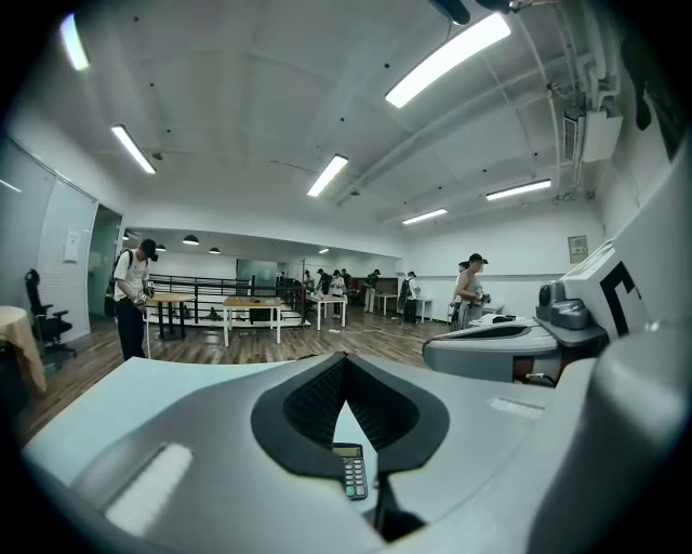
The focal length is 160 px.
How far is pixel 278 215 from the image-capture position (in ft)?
12.063

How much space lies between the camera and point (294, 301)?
5271 millimetres

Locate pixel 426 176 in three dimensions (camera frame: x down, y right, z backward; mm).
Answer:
(-2047, 1733, -2931)

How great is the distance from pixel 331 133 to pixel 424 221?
12.650 ft

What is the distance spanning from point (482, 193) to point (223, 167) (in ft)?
19.178

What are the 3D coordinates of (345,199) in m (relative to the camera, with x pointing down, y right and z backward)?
(-1.978, 0.036, -4.114)

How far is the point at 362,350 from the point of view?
2726 mm

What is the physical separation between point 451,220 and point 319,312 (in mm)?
4388

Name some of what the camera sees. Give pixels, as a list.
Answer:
- calculator (351, 472)

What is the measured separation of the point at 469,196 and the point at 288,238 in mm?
4487

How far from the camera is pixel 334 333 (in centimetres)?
348.8

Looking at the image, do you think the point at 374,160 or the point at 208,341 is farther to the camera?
the point at 374,160

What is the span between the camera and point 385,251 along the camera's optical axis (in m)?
5.345

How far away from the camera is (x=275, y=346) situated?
253.3cm

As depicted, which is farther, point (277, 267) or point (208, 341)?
point (277, 267)

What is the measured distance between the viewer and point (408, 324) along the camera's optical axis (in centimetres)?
451.8

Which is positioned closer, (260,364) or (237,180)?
(260,364)

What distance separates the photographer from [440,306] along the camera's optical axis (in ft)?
15.102
